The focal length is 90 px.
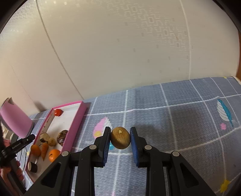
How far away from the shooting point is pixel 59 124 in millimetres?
271

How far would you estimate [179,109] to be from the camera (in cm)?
17.5

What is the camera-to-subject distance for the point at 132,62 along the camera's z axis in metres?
0.228

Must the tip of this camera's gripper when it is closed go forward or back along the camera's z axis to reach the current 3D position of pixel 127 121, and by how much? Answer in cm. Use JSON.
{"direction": "forward", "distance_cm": 7.1}

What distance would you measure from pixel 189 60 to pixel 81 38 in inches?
12.23

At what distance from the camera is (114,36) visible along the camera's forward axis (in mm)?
183

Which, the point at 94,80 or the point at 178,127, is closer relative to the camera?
the point at 178,127

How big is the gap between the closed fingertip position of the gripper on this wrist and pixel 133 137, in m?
0.035

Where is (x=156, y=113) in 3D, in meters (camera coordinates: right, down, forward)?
(0.078, 0.019, 0.190)

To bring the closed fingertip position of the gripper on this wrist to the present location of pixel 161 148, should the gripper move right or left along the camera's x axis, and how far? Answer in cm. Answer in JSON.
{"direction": "right", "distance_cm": 7.0}

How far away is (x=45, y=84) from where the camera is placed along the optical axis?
0.297 m

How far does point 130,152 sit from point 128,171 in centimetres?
3.7

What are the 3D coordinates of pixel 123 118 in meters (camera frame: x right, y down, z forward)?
(0.008, 0.032, 0.210)

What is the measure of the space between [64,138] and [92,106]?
0.130 m

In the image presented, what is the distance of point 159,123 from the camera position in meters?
0.170

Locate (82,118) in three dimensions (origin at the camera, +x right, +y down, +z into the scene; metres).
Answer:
(-0.109, 0.039, 0.251)

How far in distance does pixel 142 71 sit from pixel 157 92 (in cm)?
7.2

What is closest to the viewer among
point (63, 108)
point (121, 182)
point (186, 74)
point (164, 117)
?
point (121, 182)

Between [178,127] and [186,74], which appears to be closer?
[178,127]

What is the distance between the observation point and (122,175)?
0.398ft

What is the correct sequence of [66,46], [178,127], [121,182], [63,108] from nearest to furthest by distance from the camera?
1. [121,182]
2. [178,127]
3. [66,46]
4. [63,108]

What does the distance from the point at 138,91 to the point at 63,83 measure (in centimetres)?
27.1

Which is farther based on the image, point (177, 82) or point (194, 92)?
point (177, 82)

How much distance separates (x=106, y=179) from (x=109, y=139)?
89 millimetres

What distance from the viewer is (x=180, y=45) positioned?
171 millimetres

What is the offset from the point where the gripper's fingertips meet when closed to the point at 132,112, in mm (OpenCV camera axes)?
(28, -19, 83)

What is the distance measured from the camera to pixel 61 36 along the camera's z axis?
0.173 metres
